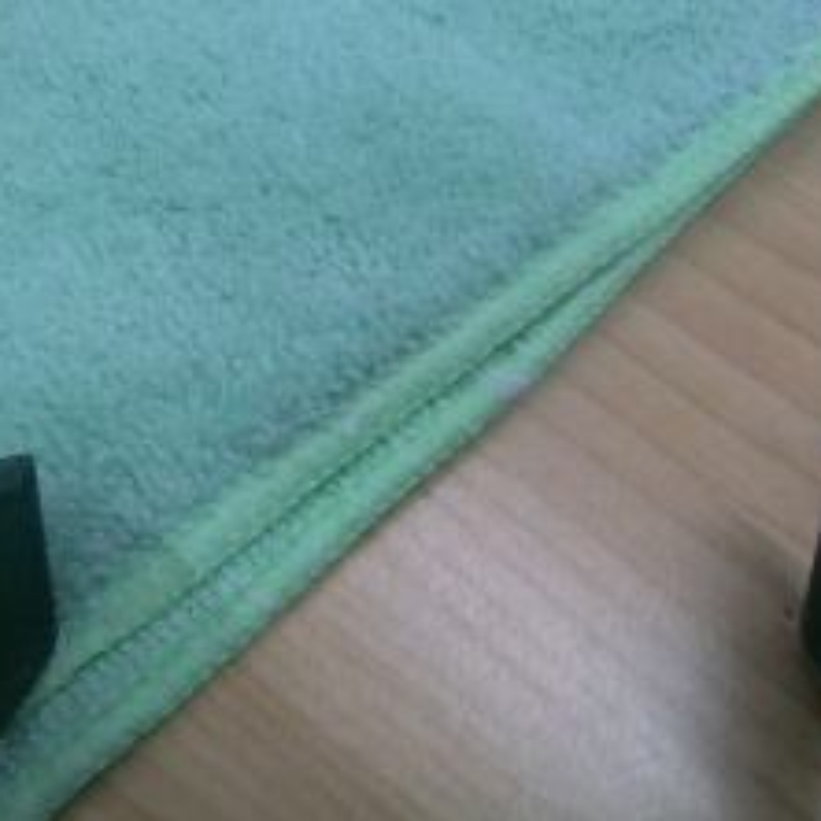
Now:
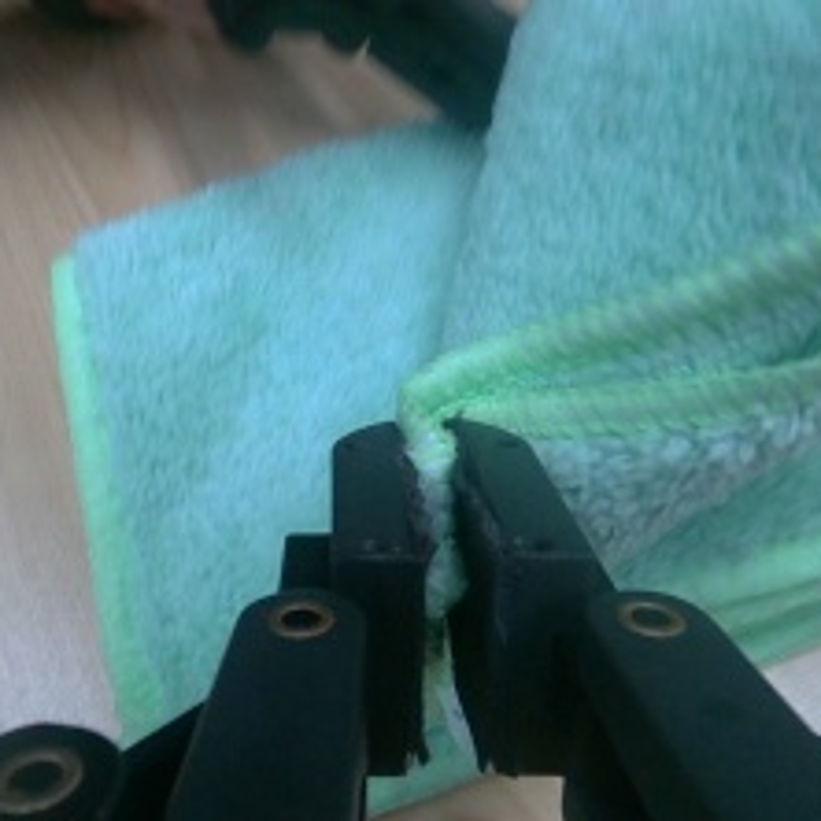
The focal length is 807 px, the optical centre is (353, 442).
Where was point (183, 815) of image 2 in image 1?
on the gripper
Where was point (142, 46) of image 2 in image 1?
out of view
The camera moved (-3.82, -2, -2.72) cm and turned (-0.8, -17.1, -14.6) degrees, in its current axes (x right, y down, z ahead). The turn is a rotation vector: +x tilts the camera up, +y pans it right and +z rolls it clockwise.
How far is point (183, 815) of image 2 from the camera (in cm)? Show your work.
Same point in image 1: it moves with the camera, so can't triangulate
Depth ≈ 5.0 cm
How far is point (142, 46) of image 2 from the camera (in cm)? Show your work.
Same point in image 1: out of view, so can't triangulate
Depth ≈ 22.3 cm
